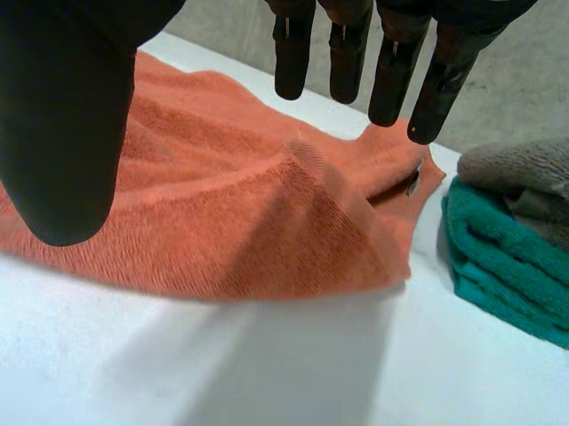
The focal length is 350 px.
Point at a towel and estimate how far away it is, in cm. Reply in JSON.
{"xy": [250, 232], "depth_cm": 20.8}
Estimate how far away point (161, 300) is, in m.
0.185
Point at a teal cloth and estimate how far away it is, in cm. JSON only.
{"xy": [508, 271], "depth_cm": 24.0}
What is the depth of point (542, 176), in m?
0.228
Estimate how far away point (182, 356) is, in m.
0.163
